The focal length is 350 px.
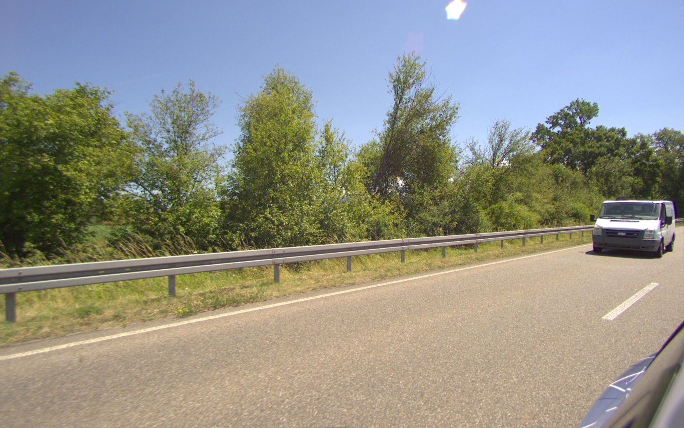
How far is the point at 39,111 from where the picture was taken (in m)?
10.1

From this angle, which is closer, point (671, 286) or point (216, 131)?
point (671, 286)

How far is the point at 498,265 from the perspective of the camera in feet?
31.6

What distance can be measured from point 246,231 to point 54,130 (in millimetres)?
6142

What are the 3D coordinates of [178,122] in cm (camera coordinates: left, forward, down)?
(460, 1025, -244)

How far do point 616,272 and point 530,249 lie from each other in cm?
487

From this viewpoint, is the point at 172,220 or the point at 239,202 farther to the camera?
the point at 239,202

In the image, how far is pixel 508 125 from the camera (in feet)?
85.1

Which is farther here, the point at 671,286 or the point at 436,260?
the point at 436,260

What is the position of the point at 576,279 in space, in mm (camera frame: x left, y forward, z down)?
(-5228, 7749, 1465)

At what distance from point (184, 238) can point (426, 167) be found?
46.1 ft

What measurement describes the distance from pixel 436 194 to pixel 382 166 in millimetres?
4738

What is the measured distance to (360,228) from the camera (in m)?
12.4

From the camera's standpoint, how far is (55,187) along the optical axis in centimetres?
1109

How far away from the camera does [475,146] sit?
2619cm

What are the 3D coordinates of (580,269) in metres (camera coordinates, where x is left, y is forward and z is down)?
(-6.24, 9.09, 1.47)

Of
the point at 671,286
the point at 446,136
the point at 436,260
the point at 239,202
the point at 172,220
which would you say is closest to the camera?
the point at 671,286

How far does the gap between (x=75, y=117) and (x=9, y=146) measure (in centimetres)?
366

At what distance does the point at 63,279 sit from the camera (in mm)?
4895

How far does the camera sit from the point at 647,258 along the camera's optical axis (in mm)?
11179

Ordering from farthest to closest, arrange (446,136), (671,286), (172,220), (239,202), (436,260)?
(446,136)
(239,202)
(436,260)
(172,220)
(671,286)

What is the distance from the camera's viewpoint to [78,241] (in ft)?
40.1

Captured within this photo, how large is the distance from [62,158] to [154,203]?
3349mm
